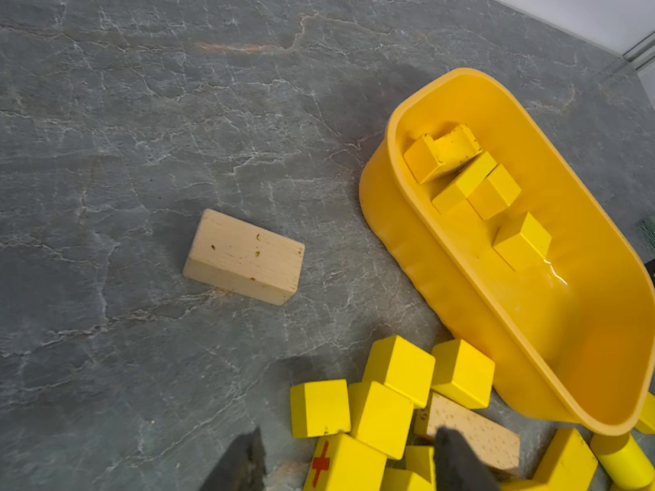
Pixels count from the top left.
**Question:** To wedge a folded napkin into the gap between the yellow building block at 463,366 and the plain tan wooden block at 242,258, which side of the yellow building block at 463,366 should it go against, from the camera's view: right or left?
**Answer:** left

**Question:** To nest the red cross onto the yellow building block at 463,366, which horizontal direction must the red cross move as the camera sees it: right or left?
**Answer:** right

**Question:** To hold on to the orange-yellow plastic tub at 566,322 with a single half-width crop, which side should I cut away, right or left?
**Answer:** left

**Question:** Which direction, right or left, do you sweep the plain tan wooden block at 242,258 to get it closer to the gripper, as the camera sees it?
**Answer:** right

